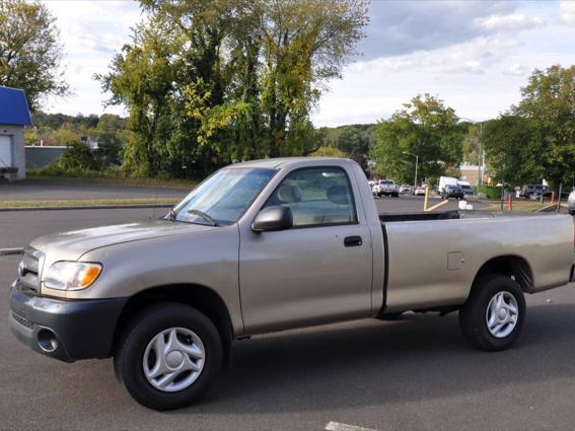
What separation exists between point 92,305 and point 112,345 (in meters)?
0.35

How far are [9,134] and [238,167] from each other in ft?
123

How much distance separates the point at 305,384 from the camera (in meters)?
5.09

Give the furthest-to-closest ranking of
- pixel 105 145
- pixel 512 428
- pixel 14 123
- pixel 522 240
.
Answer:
1. pixel 105 145
2. pixel 14 123
3. pixel 522 240
4. pixel 512 428

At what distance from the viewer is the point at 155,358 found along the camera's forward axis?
14.6 ft

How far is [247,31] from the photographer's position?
147 ft

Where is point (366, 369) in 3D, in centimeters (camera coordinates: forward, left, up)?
(551, -70, -137)

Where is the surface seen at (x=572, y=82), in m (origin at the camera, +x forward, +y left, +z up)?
(35.48, -16.31, 7.60)

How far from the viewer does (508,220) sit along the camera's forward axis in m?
6.29

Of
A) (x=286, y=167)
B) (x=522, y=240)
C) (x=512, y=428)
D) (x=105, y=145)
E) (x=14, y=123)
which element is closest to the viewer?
(x=512, y=428)

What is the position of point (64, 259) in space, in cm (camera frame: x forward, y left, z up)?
(433, 155, -30)

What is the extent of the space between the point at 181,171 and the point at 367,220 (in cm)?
4298

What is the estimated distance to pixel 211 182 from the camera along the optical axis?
5764 mm

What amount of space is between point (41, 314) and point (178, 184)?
40.4 metres

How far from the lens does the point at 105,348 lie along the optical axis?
4.27m

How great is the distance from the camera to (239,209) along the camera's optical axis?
16.4ft

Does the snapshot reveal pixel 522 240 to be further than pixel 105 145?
No

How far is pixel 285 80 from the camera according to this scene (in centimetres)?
4357

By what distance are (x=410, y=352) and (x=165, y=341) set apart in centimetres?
266

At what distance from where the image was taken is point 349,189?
17.8 ft

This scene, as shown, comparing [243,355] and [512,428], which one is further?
[243,355]

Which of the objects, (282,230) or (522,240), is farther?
(522,240)

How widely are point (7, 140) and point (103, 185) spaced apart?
21.1 ft
